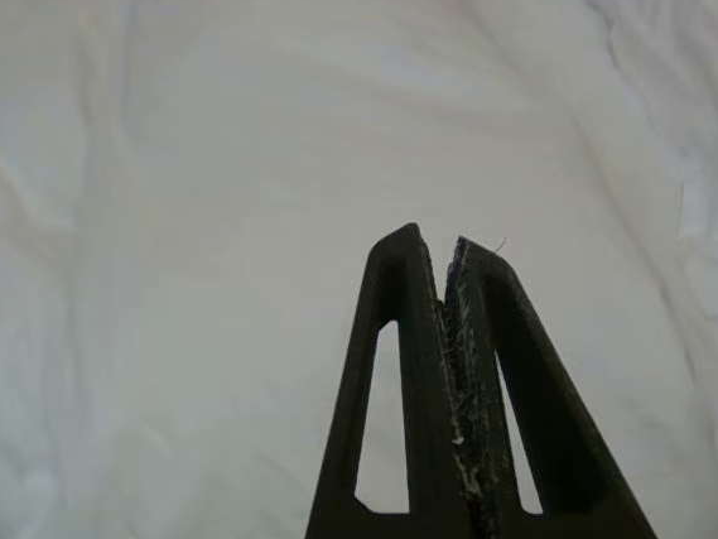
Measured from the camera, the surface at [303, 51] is 62.3 cm away.
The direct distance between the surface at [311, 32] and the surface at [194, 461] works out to 36.6 cm.
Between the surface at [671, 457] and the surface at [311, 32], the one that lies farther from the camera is the surface at [311, 32].
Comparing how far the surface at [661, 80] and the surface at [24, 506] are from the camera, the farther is the surface at [661, 80].
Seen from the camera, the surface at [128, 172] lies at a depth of 60.0 cm.
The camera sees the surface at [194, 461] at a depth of 40.9 cm.
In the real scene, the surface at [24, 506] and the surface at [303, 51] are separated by 37.2 cm, point to point.
